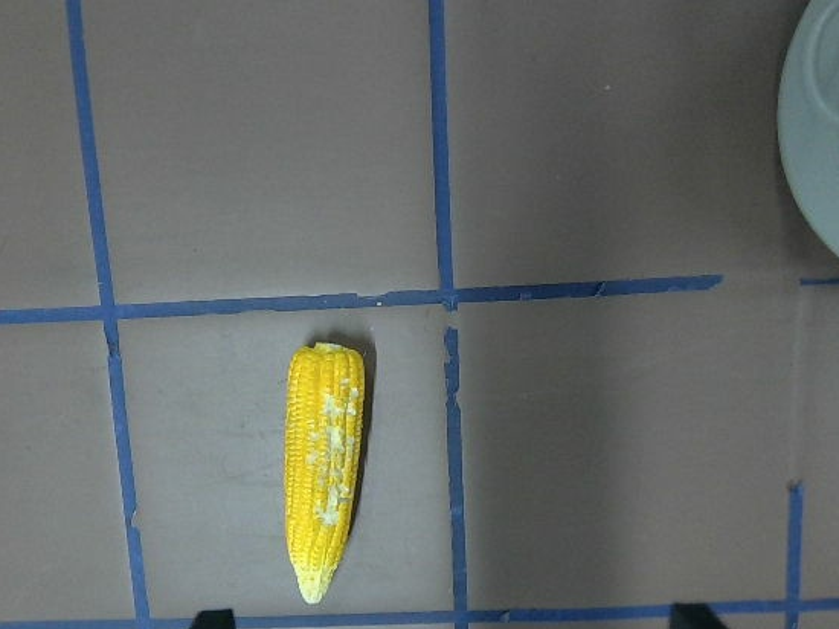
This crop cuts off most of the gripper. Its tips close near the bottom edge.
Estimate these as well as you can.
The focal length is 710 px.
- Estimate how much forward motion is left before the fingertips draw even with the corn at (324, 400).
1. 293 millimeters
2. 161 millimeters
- 1. 293 millimeters
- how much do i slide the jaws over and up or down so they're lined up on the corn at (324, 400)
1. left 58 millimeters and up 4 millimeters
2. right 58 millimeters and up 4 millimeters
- 1. left 58 millimeters and up 4 millimeters
